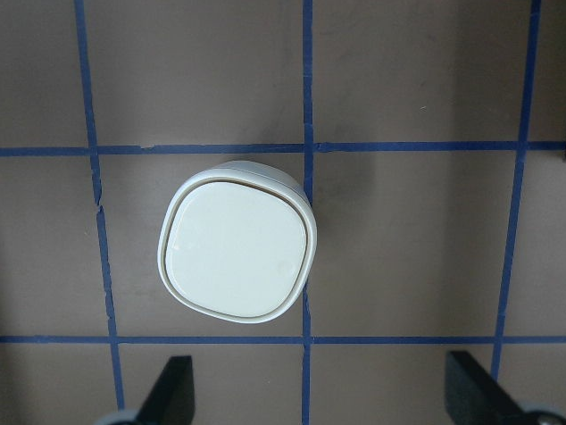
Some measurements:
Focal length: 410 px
Input: How far does the camera sit from the spot at pixel (272, 356)? No need to be exact.
Output: 517 mm.
Input: need distance the spot at pixel (241, 379) to the spot at pixel (442, 379)
No need to be exact.
Output: 253 mm.
Input: Which of the two, the spot at pixel (241, 379) or the spot at pixel (37, 25), is further from the camera?
Output: The spot at pixel (241, 379).
Input: Tell me the distance from the viewpoint to the spot at pixel (348, 334). No need to be exact.
Output: 507 mm.
Input: Distance of the spot at pixel (430, 164) from the lens? No need to be exact.
Output: 454 mm.
Input: From the camera, how far is the spot at pixel (455, 220)? No need to be exact.
Output: 467 mm.
Input: From the camera, how far is the spot at pixel (442, 379)? No need to be exact.
Output: 517 mm.
